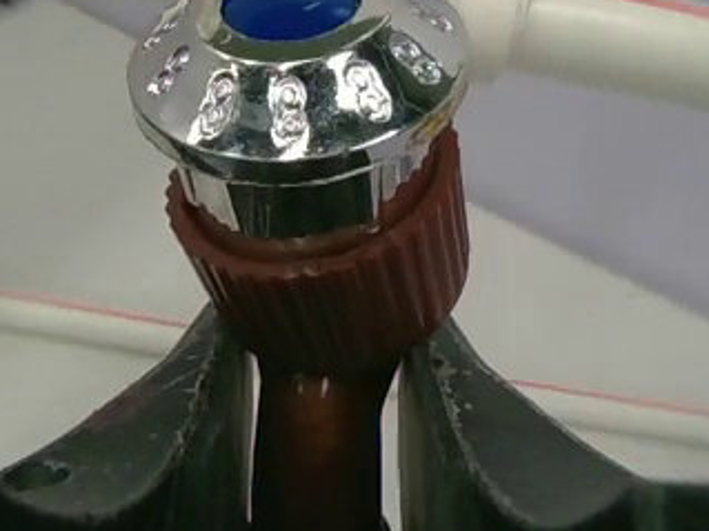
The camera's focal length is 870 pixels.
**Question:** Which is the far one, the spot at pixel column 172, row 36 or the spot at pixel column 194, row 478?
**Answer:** The spot at pixel column 172, row 36.

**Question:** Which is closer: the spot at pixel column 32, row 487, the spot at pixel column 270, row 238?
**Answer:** The spot at pixel column 32, row 487.

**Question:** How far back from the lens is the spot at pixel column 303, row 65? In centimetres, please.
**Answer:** 9 centimeters.

